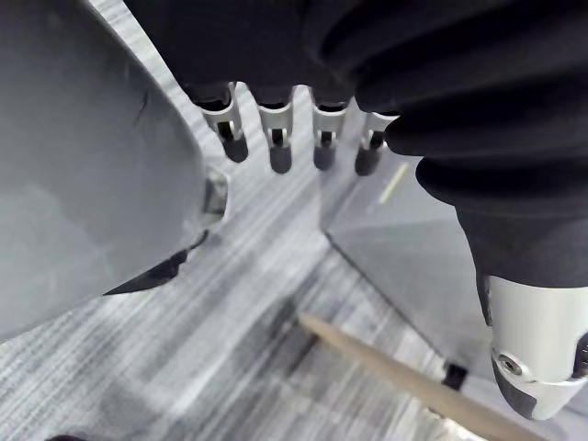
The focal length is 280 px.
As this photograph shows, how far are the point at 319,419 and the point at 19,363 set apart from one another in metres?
0.50

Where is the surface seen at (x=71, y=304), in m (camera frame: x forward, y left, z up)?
(0.081, 0.067, -0.022)

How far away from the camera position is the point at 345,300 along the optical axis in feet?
2.01

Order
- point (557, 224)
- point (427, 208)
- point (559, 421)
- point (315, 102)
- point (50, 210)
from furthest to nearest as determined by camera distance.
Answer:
point (559, 421) → point (427, 208) → point (315, 102) → point (50, 210) → point (557, 224)

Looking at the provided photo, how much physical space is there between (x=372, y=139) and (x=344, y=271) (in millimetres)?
516

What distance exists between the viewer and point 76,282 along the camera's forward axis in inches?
3.14

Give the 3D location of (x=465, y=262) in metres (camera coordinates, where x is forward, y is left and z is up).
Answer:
(0.377, -0.223, -0.045)

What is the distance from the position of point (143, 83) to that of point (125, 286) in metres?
0.12

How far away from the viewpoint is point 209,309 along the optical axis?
48.6 cm

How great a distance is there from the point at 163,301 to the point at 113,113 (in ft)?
1.43

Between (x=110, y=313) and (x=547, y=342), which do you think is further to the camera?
(x=110, y=313)

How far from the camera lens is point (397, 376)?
1.073 feet

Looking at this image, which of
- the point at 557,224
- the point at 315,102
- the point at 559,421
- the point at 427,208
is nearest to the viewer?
the point at 557,224

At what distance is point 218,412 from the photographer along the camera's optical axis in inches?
18.83

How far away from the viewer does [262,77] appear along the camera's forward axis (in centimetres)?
7.6

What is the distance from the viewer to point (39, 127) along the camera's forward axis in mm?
66

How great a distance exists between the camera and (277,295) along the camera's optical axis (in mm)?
542

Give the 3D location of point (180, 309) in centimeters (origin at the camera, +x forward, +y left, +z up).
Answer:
(46.5, 20.2, -13.4)

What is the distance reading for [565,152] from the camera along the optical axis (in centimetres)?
4.1

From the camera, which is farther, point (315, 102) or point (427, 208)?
point (427, 208)

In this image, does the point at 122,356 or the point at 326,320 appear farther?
the point at 326,320

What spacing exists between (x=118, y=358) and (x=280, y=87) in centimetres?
49.4

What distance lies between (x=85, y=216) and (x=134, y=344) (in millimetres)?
444
